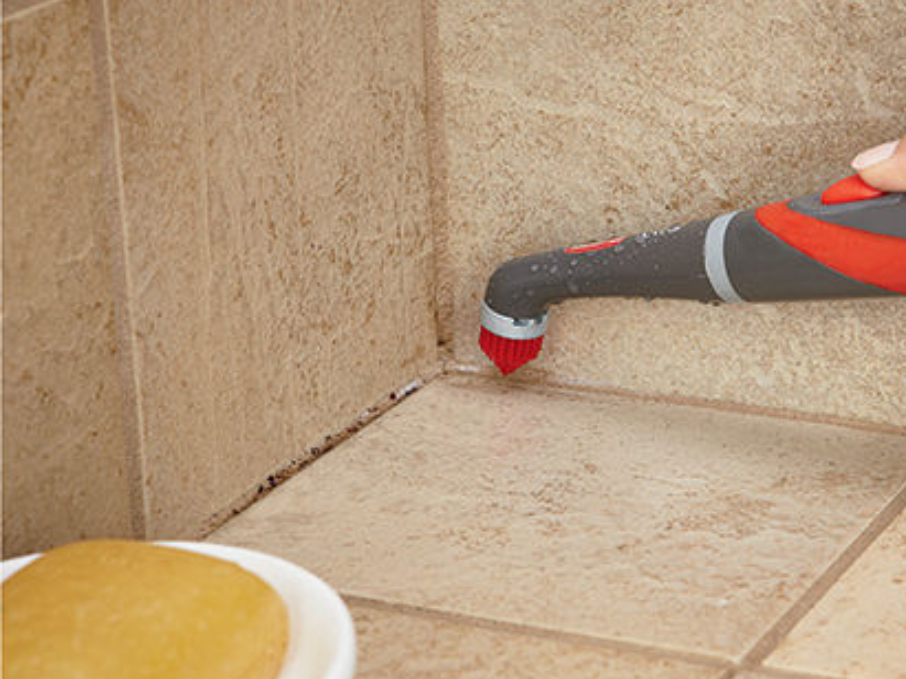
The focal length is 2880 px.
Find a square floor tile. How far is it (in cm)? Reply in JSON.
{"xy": [583, 510], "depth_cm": 79.9}
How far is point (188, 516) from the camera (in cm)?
78.7
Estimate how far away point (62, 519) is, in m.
0.74
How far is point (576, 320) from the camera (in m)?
0.88
